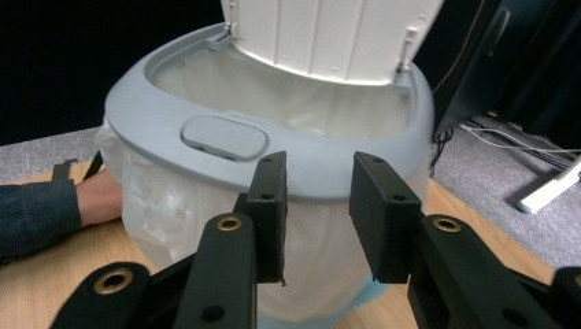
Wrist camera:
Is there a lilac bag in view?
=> no
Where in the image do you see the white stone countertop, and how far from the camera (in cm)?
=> not in the image
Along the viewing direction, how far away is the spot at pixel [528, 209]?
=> 131.8 cm
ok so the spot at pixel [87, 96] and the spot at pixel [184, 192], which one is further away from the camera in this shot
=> the spot at pixel [87, 96]
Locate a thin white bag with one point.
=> [207, 206]
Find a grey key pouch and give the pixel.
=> no grey key pouch in view
